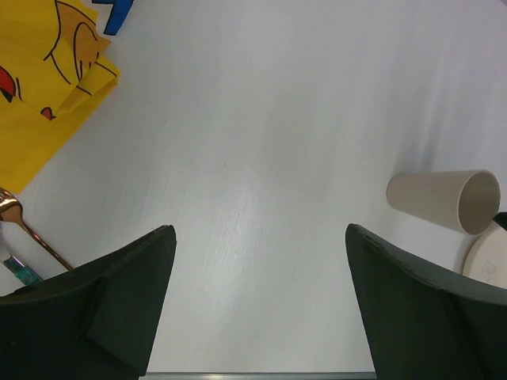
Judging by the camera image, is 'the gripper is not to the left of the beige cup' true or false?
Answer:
False.
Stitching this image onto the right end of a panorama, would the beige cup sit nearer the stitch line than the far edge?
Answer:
No.
